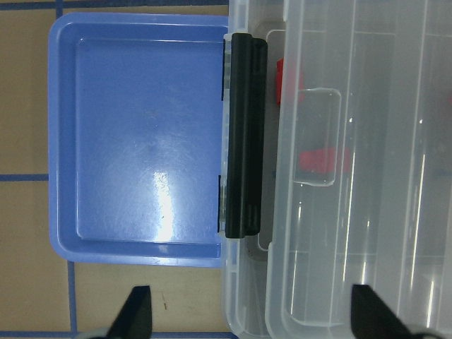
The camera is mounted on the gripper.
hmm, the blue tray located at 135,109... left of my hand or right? Left, as far as I can tell.
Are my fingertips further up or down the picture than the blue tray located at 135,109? In the picture, the fingertips appear further down.
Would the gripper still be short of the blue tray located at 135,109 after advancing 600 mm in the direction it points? No.
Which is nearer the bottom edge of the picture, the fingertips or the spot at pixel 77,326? The spot at pixel 77,326 is closer to the bottom edge than the fingertips.
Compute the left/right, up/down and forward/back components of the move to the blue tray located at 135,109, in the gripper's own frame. Move the gripper 140 mm to the left, 112 mm up and 307 mm forward.
